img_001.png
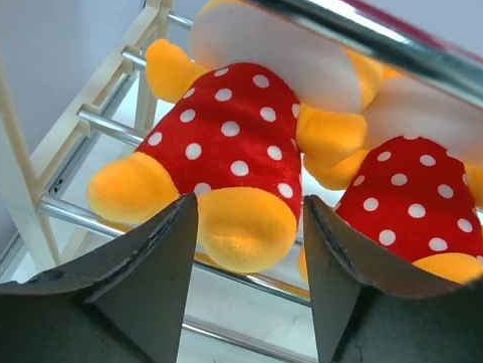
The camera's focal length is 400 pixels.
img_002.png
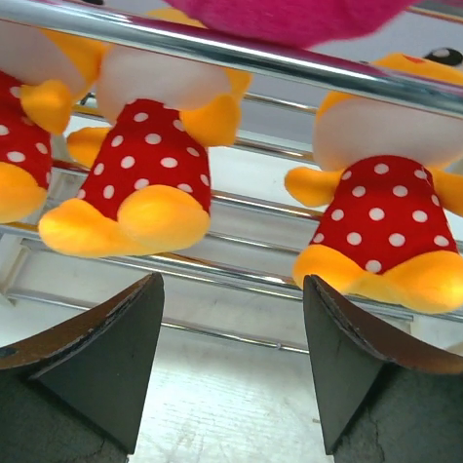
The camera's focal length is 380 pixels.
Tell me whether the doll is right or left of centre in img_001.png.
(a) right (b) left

a

